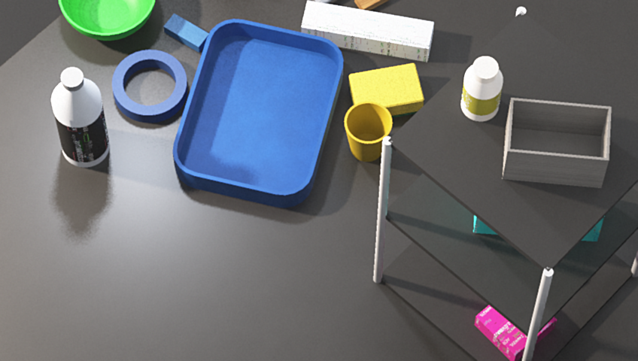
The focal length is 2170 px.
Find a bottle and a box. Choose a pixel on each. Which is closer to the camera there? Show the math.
Bottle: pixel (482, 89), depth ≈ 256.2 cm
Box: pixel (369, 31), depth ≈ 311.5 cm
Compare the depths: 256.2 < 311.5
Answer: bottle
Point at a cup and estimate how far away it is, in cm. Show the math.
Position in the image: (367, 129)
Edge pixels: (368, 101), (368, 161)
Apparent size = 161 − 101 = 60 px
True size ≈ 8.6 cm
Distance = focal length × true size / apparent size = 2170 × 8.6 / 60 = 311.0 cm
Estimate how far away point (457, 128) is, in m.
2.62
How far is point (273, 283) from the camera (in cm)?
298.2
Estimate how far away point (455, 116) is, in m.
2.63
